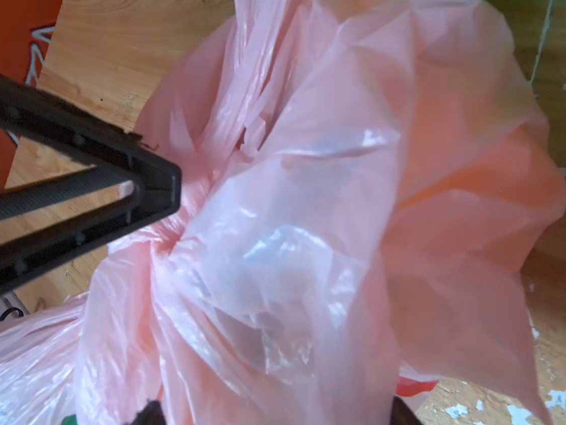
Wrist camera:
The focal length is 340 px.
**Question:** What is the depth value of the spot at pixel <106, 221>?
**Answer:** 104mm

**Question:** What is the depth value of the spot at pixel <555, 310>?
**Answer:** 169mm

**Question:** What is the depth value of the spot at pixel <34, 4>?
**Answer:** 483mm

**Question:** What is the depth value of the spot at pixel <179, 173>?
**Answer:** 110mm

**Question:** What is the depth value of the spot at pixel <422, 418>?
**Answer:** 189mm

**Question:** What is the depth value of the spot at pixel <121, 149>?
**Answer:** 99mm

